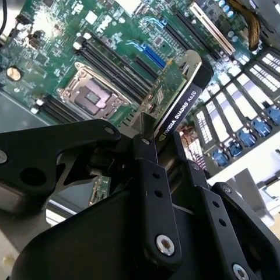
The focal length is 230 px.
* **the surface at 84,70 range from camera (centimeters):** 35.2
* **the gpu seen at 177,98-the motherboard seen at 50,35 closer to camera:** gpu
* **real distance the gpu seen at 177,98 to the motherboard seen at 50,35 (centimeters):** 27.9
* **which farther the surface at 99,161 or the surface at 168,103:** surface at 168,103
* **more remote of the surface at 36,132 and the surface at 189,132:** surface at 189,132
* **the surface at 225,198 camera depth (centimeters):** 10.6
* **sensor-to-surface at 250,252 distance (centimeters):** 8.7
